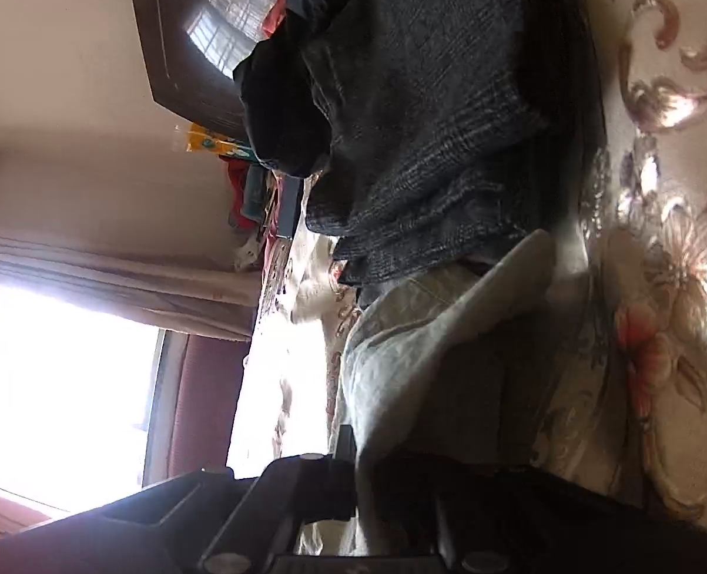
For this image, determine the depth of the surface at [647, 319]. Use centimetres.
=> Around 8.3 centimetres
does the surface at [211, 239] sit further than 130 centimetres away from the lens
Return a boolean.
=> True
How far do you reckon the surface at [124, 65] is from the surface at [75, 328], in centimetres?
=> Around 164.3 centimetres
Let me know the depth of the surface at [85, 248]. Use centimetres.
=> Around 207.4 centimetres
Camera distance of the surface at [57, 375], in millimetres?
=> Around 2224 millimetres
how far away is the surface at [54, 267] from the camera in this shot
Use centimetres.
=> Around 200.8 centimetres
